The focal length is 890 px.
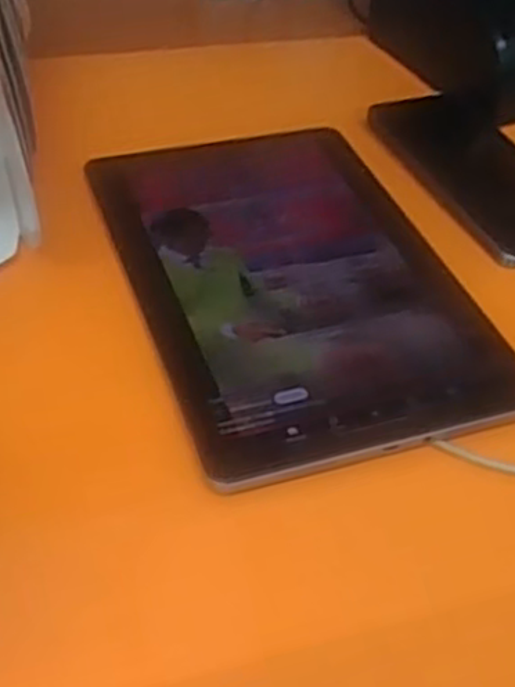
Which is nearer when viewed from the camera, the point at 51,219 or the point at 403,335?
the point at 403,335

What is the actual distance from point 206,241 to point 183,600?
0.673 ft

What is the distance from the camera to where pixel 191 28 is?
2.577ft

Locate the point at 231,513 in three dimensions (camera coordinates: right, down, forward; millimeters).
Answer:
(-10, 69, 365)

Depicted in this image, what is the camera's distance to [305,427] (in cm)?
39.6

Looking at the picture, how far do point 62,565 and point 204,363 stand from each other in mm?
115

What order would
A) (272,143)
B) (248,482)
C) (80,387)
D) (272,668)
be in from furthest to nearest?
(272,143) → (80,387) → (248,482) → (272,668)

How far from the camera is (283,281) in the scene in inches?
18.06

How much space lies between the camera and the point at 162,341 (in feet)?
1.396

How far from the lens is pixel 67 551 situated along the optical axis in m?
0.353

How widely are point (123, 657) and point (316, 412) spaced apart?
13.5 centimetres

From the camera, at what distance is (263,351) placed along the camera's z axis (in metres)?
0.425

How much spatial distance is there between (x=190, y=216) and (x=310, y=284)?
0.279ft

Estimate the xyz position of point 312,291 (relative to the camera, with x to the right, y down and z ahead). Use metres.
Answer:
(0.028, -0.026, 0.454)

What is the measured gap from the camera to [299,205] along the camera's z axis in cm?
50.4

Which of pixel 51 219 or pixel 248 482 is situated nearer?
pixel 248 482

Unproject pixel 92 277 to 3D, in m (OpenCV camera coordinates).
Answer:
(-0.085, -0.034, 0.462)

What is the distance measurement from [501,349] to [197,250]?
0.165 m

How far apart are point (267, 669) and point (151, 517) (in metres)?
0.077

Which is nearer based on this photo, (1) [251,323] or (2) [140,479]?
(2) [140,479]

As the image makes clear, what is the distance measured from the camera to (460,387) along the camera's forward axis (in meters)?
0.415

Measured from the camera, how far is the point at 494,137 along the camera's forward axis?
23.31 inches

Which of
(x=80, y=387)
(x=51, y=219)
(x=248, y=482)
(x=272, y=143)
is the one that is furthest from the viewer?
(x=272, y=143)
